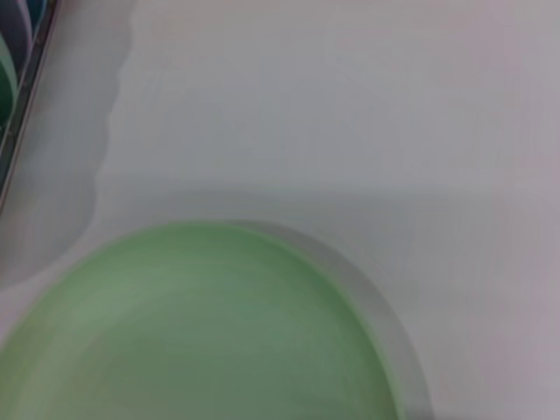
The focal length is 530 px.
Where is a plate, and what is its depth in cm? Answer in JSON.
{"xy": [201, 321], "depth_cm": 29.8}
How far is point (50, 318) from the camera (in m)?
0.310
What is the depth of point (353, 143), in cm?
31.2
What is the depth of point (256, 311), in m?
0.291
